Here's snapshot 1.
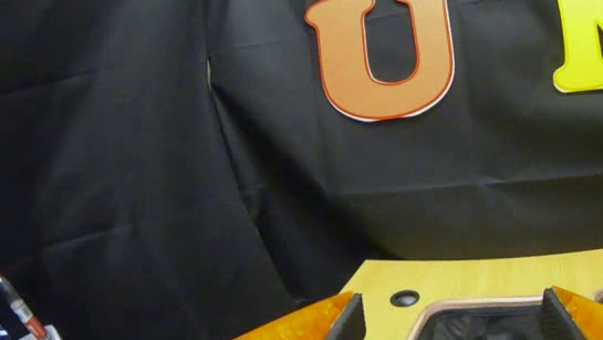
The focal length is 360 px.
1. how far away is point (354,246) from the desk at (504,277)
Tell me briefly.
About 33.1 cm, straight-line.
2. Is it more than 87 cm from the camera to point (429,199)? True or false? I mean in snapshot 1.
false
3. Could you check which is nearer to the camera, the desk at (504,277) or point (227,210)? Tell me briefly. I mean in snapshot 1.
Looks like the desk at (504,277).
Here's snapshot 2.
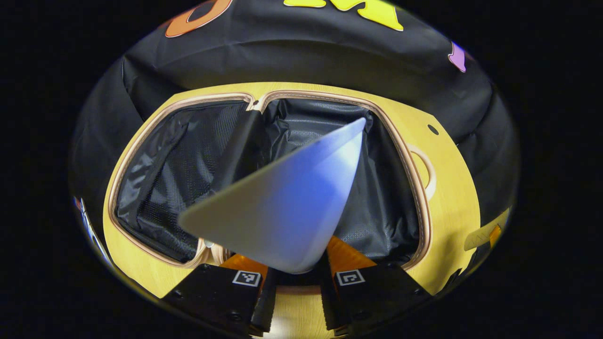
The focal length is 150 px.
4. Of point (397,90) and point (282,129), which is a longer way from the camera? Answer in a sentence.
The farther one is point (397,90).
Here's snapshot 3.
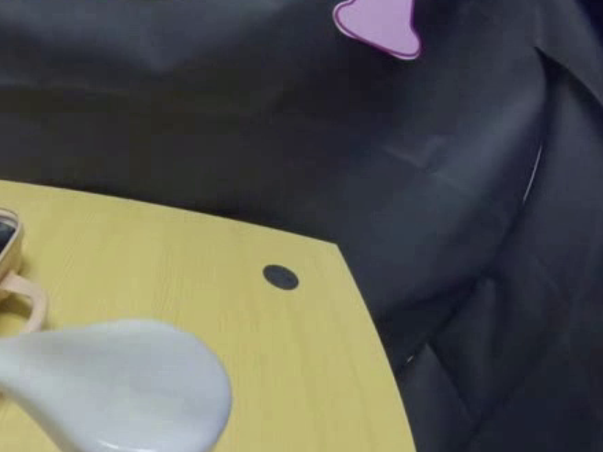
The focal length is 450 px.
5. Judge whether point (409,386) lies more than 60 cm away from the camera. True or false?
true
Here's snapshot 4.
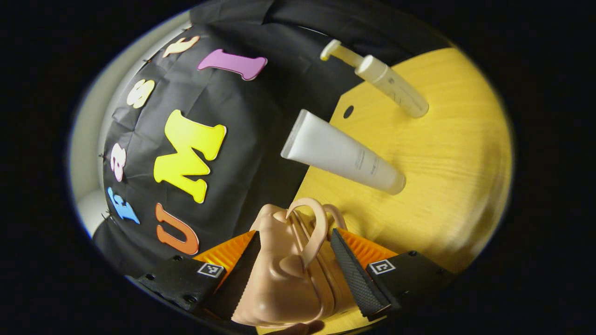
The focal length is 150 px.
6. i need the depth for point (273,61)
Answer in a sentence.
Point (273,61) sits about 45.8 cm away.
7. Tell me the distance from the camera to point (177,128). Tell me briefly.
42.1 cm from the camera.
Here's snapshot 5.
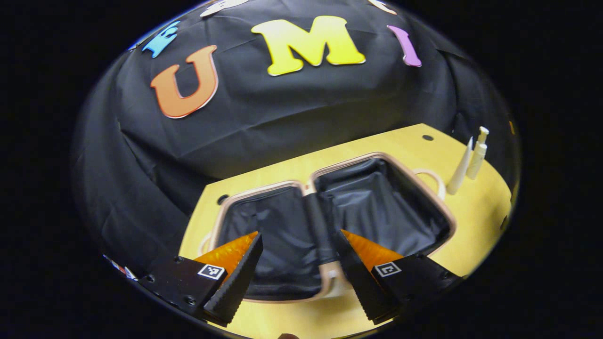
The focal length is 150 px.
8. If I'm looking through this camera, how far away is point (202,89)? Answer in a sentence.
The camera is 34.4 cm from point (202,89).
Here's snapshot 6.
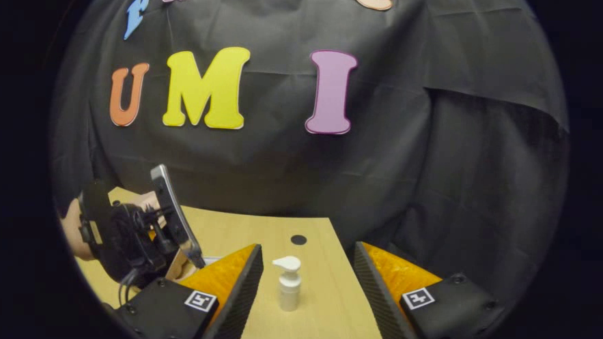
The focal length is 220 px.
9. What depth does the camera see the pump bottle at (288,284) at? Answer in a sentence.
It's 36.0 cm away.
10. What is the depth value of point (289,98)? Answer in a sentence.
Point (289,98) sits about 65.7 cm away.
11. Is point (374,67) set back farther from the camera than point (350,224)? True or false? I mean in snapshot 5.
true
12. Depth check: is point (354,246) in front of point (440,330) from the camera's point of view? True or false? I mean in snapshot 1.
false
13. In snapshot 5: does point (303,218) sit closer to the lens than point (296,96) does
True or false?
true
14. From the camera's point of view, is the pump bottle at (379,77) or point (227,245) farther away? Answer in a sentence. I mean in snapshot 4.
That would be the pump bottle at (379,77).
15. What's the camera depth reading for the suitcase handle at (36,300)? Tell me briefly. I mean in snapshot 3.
About 33.1 cm.
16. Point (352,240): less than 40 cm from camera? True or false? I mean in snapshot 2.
true
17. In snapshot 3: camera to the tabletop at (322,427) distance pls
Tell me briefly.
38.9 cm, roughly.
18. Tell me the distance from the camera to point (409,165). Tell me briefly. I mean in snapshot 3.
Around 74.8 cm.
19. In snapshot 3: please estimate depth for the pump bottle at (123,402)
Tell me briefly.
6.4 cm from the camera.
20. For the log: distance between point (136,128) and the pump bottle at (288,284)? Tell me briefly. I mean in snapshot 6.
Approximately 85.0 cm.
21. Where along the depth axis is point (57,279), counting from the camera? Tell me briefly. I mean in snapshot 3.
Approximately 43.2 cm.
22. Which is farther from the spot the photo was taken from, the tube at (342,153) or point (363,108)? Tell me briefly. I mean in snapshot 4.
Looks like point (363,108).
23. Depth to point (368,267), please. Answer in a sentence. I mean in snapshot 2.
The camera is 6.3 cm from point (368,267).
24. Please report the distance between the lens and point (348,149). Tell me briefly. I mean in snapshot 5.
Roughly 52.1 cm.
